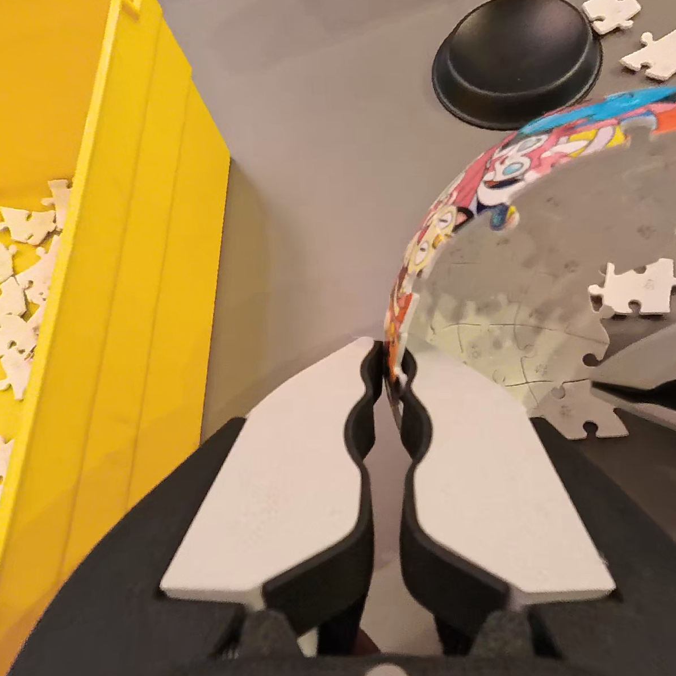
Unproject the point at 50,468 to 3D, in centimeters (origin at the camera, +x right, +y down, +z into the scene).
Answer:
(-7.9, 3.8, 13.6)

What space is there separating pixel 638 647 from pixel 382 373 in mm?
84

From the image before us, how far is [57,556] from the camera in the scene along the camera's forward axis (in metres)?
0.136

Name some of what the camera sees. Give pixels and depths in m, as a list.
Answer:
- grey table [316, 116]: 0.286 m
- half-built puzzle ball [541, 257]: 0.151 m
- black dome stand [517, 59]: 0.243 m

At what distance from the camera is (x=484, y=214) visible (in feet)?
0.303

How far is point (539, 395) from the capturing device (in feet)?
0.576

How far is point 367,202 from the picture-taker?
0.252m

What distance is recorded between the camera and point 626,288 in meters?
0.191

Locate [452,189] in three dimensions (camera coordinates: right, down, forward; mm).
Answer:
(28, -34, 108)

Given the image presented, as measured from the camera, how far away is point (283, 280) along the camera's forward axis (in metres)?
0.248

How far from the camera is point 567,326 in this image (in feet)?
0.582

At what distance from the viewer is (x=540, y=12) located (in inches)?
9.86
